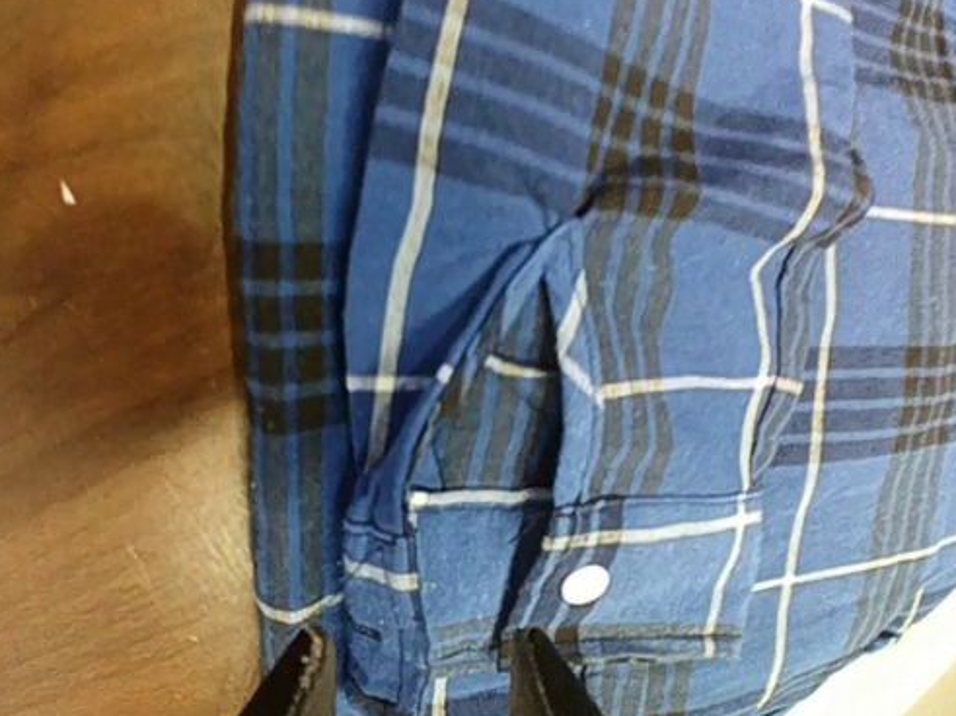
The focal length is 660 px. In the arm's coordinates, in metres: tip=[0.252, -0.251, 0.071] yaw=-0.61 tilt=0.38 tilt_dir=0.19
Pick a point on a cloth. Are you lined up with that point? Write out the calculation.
Cloth: at (625, 164)
Spot straight below the gripper: (370, 543)
Offset right in the image ≈ 0.057 m
Offset up in the image ≈ 0.080 m
Image right, in the arm's axes = (cos(yaw), sin(yaw)) = (cos(-0.61), sin(-0.61)) = (0.820, -0.573)
Image up, in the arm's axes = (-sin(yaw), cos(yaw)) = (0.573, 0.820)
Move = offset right · image right + offset up · image up = 0.057 · (0.820, -0.573) + 0.080 · (0.573, 0.820) = (0.093, 0.033) m
New position = tip + move = (0.252, -0.251) + (0.093, 0.033) = (0.345, -0.218) m
Length of the move = √(0.093² + 0.033²) = 0.099 m
Lined up (within 0.02 m)? 0.099 ≥ 0.02, so no
